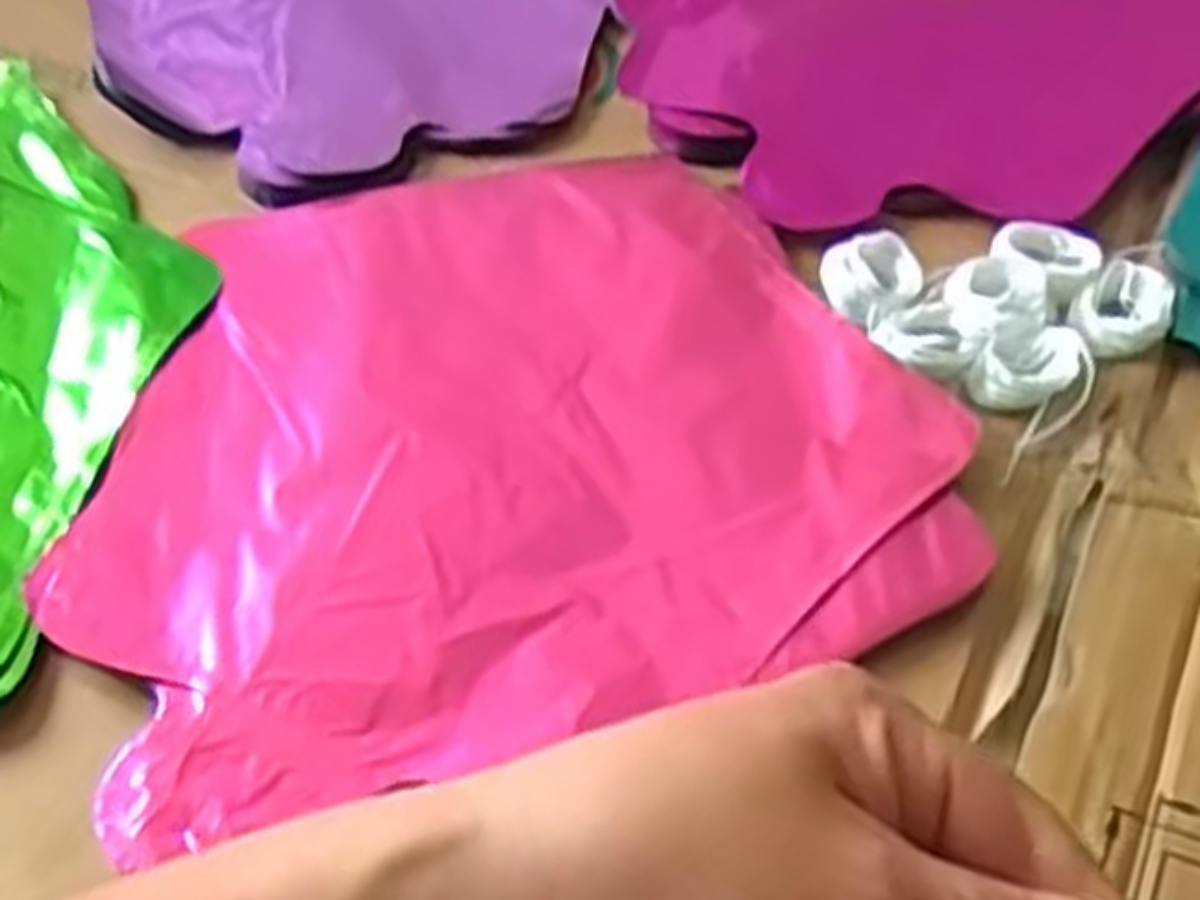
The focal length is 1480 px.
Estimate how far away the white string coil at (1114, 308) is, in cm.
42.7
